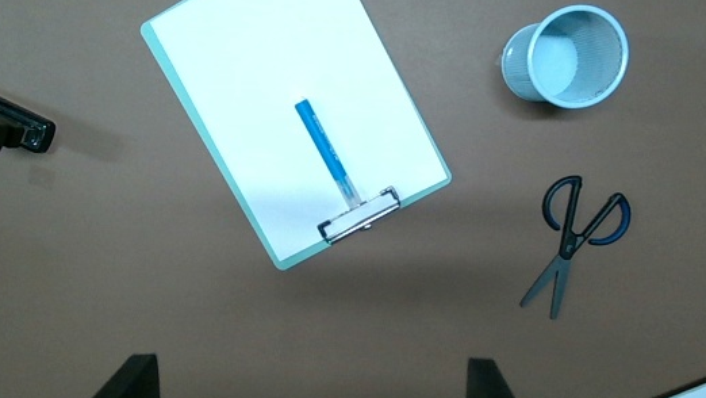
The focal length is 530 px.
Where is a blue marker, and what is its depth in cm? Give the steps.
Location: (309, 117)
Opposite edges: (300, 101), (356, 206)
Span in the image = √((356 − 300)² + (206 − 101)²) = 119 px
Actual span ≈ 12.9 cm
Depth = focal length × actual span / span in the image = 530 × 12.9 / 119 = 57.5 cm
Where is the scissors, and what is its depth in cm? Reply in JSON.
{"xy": [572, 240], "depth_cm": 57.7}
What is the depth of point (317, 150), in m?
0.572
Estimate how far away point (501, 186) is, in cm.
57.3
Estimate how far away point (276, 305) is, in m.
0.600
